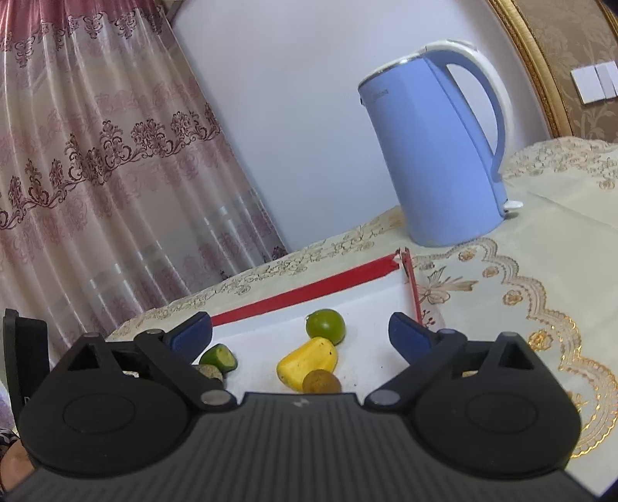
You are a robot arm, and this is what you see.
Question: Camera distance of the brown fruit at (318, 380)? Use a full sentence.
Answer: The brown fruit at (318, 380) appears at a camera distance of 18.2 cm.

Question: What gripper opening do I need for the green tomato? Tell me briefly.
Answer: Edge to edge, the green tomato spans 2.6 cm.

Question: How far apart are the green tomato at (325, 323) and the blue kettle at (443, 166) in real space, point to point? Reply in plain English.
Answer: Straight-line distance, the green tomato at (325, 323) to the blue kettle at (443, 166): 21.9 cm.

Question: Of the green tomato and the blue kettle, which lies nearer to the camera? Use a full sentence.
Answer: Measured from the camera, the closer of the green tomato and the blue kettle is the green tomato.

